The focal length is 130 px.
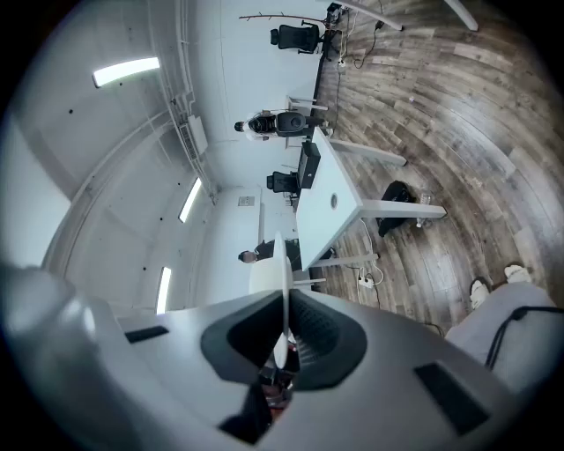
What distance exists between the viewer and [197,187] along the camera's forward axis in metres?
2.653

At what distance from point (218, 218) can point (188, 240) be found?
3.806ft

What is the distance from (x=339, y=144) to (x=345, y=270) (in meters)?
1.691

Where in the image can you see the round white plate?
(282, 257)

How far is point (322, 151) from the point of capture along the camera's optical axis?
569mm

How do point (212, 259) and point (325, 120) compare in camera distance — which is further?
point (212, 259)

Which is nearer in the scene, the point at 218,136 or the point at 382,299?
the point at 382,299

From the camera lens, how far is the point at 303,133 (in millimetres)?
1833

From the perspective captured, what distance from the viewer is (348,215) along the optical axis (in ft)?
1.289

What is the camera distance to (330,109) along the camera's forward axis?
6.124 feet

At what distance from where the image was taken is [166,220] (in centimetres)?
226.2

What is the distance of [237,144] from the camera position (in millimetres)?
3220

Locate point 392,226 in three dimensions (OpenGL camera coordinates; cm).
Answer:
(77.6, -0.6, -81.5)

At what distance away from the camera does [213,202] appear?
388.5 centimetres

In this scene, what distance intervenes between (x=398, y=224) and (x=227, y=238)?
363.2 centimetres

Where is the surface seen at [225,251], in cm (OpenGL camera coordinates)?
(-159.1, -67.5, -329.6)

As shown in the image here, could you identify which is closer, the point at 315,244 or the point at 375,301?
the point at 315,244

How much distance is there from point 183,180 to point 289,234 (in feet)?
10.498
